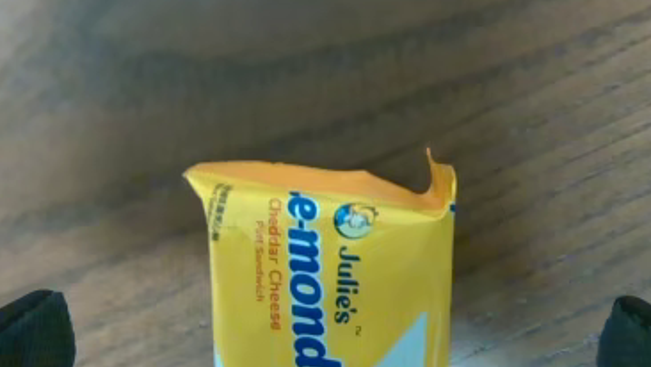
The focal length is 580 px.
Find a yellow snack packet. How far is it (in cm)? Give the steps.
Pixel: (329, 241)
Edge pixels: (214, 299), (449, 299)
Size in pixels = 449 - 214 = 235 px
Physical size ≈ 4.5 cm
Distance from the camera = focal length · physical size / size in pixels = 580 · 4.5 / 235 = 11.1 cm
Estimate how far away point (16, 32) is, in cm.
15.9
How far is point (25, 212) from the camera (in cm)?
15.4
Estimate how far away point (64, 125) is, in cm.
15.4
